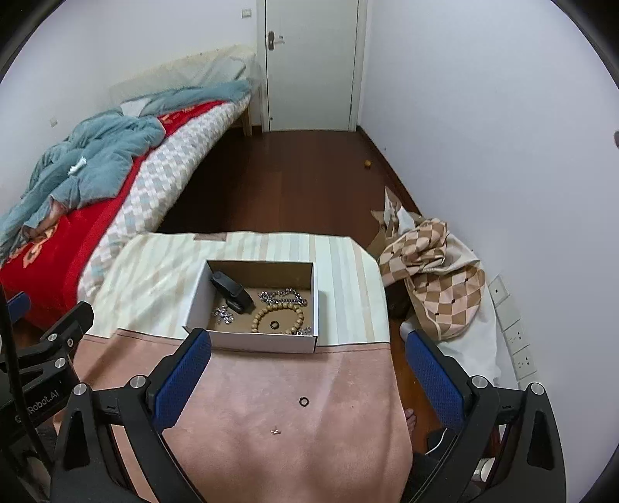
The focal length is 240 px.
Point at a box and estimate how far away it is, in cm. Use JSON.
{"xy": [256, 276], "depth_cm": 38.0}
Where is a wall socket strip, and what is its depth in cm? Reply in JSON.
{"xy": [508, 315], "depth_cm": 54.2}
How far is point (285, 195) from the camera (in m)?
1.340
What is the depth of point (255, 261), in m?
0.355
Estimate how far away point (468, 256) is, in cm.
64.0
